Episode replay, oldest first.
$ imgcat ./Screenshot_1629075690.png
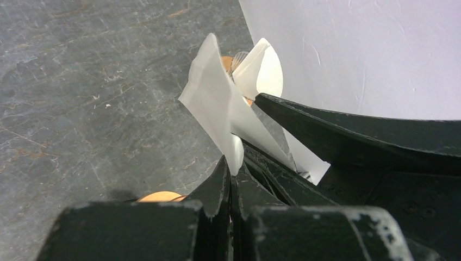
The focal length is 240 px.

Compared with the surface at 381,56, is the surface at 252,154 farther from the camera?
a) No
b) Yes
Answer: a
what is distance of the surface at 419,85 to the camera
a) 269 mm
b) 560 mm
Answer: b
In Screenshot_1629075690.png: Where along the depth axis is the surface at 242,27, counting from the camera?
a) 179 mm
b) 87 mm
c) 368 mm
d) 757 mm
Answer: d
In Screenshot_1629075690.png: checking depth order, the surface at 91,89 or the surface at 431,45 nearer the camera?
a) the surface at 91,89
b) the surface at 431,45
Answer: a
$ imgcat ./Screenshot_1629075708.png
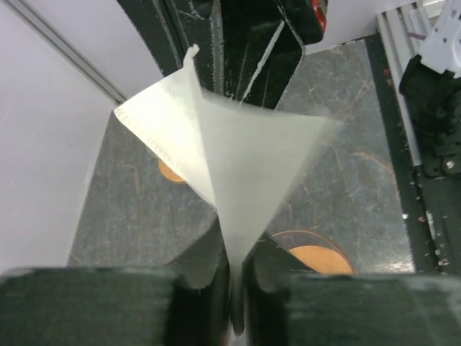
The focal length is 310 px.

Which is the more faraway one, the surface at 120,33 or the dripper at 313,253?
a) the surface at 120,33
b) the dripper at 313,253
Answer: a
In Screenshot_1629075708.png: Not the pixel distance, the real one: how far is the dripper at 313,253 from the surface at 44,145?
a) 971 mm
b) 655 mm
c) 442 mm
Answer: b
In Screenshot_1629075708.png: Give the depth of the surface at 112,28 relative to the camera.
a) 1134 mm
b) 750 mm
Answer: b
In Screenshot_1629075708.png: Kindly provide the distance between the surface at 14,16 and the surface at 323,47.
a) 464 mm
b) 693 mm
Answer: b
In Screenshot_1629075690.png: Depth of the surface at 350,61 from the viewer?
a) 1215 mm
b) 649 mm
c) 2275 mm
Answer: b
